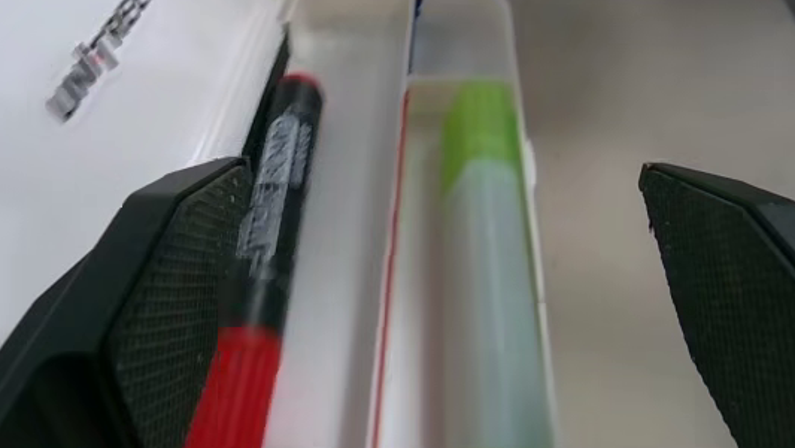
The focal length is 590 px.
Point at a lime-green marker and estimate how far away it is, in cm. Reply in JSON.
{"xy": [495, 403], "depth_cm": 12.7}
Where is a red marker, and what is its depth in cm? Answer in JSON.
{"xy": [224, 442], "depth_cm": 12.1}
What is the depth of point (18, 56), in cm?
13.3
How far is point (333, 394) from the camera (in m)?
0.142
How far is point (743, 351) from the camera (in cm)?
7.3
